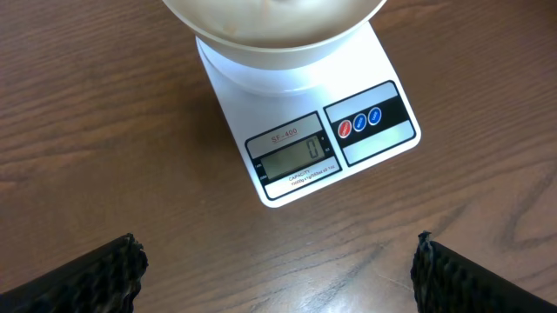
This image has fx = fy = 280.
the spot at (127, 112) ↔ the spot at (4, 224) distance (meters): 0.141
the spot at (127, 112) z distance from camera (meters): 0.260
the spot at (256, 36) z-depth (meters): 0.233
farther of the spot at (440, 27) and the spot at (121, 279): spot at (440, 27)
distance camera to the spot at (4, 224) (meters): 0.243
